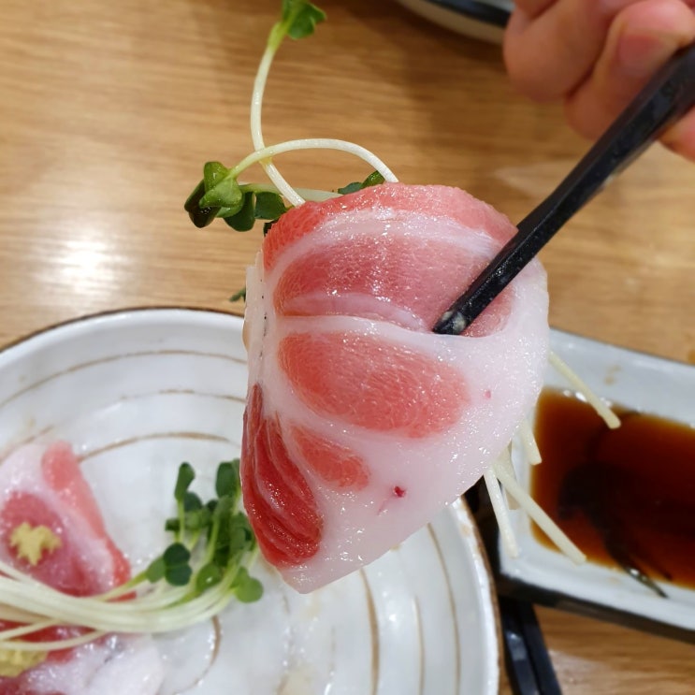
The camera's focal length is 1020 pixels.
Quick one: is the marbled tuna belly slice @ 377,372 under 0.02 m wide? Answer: No.
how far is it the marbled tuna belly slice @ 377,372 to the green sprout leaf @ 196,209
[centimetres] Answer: Approx. 3.9 cm.
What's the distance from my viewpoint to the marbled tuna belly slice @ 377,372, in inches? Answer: Approx. 5.8 in.
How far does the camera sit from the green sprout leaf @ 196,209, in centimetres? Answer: Approx. 15.8 cm.
